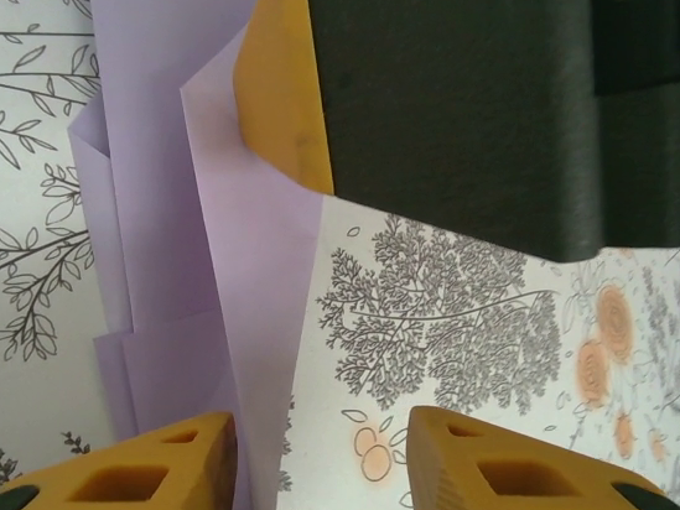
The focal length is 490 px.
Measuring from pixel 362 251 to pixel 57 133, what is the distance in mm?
88

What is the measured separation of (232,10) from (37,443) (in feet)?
0.39

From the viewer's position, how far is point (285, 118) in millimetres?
75

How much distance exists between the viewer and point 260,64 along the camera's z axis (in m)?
0.08

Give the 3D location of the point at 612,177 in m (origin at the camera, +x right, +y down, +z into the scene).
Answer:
(0.034, -0.010, 0.062)

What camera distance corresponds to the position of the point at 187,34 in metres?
0.12

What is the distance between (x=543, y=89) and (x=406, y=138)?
0.056 ft

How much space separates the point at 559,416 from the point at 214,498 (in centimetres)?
17.4

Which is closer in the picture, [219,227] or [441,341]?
[219,227]

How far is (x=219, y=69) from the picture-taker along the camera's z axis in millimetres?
113

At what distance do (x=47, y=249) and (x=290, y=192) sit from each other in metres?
0.06

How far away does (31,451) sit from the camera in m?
0.09

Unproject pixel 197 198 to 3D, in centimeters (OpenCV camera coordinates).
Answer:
(-3.5, -1.4, 11.9)

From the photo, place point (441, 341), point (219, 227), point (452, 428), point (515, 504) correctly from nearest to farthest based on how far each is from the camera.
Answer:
point (515, 504), point (452, 428), point (219, 227), point (441, 341)

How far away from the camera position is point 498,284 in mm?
197

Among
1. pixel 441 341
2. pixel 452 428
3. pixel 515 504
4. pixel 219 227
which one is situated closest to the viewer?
pixel 515 504

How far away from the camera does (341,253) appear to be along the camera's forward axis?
14.6cm

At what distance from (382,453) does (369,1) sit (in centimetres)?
12.1

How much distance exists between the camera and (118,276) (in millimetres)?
104

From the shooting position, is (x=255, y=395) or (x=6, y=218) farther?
(x=255, y=395)

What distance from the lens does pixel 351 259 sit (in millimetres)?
149

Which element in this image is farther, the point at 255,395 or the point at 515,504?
the point at 255,395

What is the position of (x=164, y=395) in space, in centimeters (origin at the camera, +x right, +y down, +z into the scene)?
(-3.9, 3.1, 10.5)
